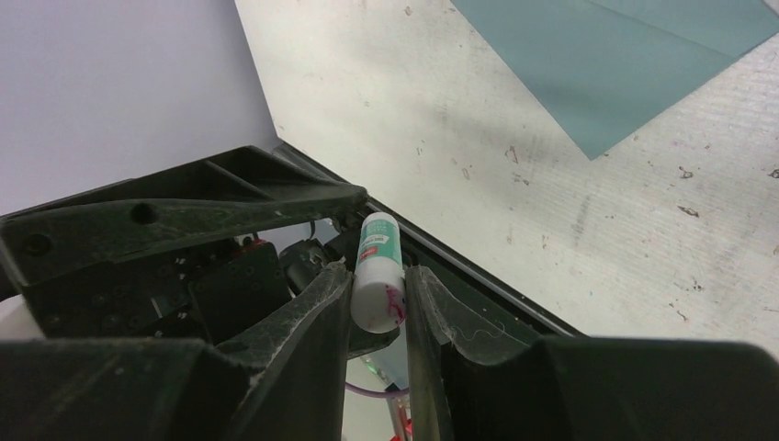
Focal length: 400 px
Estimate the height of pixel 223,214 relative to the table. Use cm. 21.5
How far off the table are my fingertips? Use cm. 18.1
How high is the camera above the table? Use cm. 23.6
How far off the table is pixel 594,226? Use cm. 0.0
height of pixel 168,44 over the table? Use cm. 10.0
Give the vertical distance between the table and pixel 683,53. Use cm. 0.0
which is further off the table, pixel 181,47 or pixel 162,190 pixel 162,190
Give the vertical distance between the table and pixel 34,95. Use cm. 27.6
